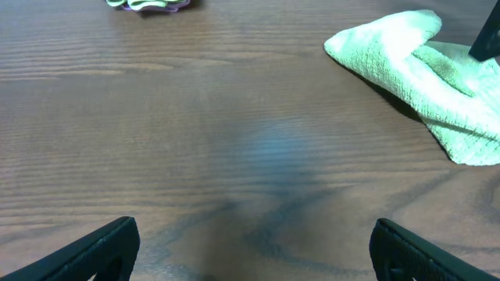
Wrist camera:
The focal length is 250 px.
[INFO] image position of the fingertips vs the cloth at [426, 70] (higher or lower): lower
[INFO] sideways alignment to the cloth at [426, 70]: right 20.4cm
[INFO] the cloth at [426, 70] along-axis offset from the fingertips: 23.1cm
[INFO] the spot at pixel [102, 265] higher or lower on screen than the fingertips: lower
